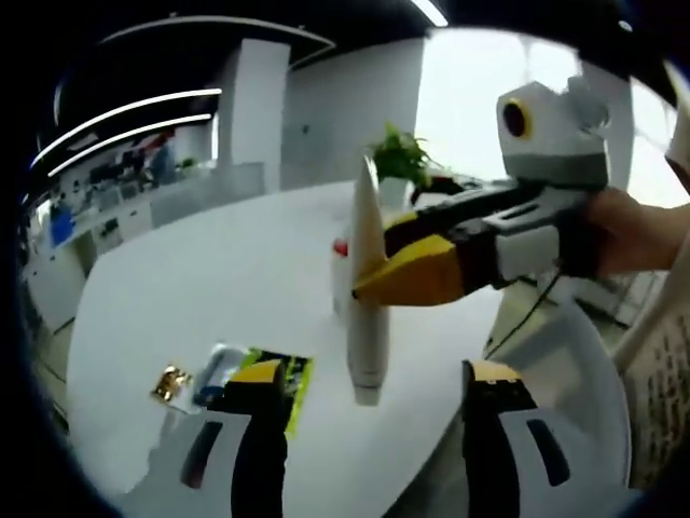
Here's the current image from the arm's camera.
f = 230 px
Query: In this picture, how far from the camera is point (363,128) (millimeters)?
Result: Somewhere near 2378 mm.
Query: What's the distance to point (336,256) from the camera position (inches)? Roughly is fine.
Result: Roughly 12 in from the viewpoint.
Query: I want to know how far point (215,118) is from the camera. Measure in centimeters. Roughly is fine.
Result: Its depth is about 358 cm.
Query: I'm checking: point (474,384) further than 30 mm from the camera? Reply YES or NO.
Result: YES
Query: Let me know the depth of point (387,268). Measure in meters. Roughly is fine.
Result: Its depth is about 0.10 m.
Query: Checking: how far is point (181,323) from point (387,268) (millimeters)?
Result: Just about 408 mm.
